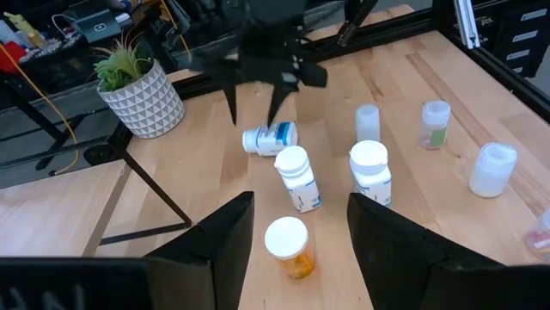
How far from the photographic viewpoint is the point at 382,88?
519 millimetres

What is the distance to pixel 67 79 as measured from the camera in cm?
214.3

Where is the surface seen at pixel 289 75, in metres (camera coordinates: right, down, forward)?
(0.016, -0.115, 0.387)

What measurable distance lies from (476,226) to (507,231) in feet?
0.089

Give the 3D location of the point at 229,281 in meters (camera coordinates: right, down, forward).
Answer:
(-0.012, 0.032, 0.072)

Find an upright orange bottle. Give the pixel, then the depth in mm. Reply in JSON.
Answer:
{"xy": [289, 246], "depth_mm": 279}

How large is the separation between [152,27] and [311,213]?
242.5cm

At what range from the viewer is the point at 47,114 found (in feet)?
9.886

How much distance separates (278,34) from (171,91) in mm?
361

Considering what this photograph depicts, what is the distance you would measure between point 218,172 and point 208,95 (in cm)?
28.2

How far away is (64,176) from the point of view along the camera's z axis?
324mm

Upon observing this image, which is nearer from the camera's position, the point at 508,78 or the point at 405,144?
the point at 405,144

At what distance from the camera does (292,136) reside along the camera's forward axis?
1.466 ft

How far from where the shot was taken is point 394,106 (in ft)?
1.554

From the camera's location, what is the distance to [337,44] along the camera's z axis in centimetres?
63.7

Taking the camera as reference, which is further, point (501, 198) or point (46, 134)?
point (46, 134)

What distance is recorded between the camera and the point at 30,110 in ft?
8.540

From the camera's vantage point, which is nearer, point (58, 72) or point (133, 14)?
point (133, 14)
